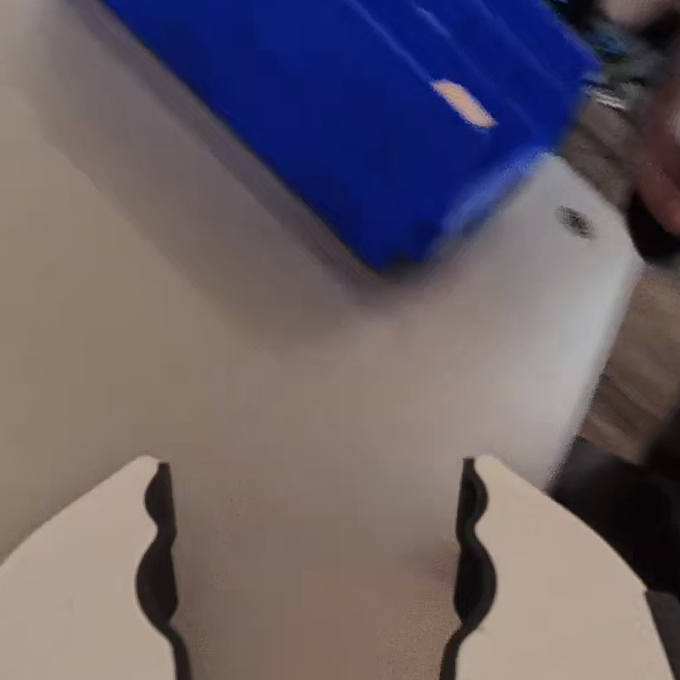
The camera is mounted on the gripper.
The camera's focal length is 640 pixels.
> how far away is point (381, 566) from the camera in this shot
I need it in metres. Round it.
approximately 0.28 metres
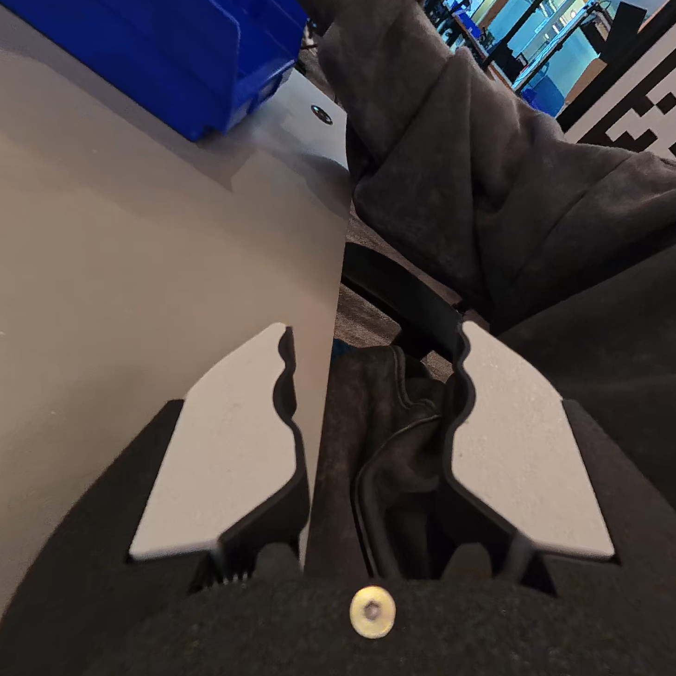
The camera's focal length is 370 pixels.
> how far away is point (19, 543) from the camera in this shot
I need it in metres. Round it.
approximately 0.15 metres
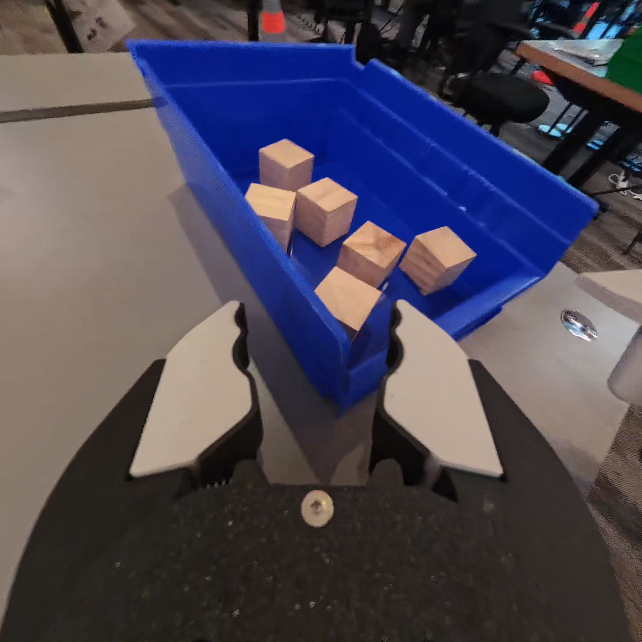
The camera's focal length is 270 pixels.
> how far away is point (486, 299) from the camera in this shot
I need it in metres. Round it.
approximately 0.19 metres
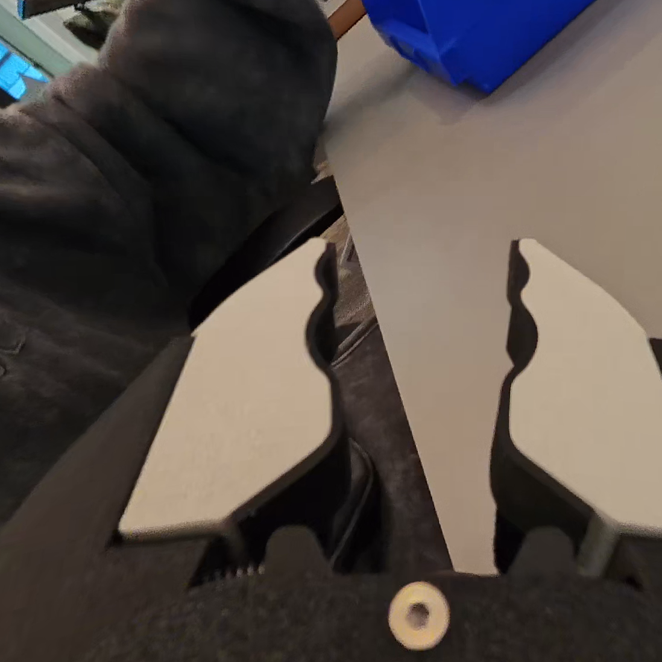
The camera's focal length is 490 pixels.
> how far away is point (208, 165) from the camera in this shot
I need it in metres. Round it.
approximately 0.47 metres
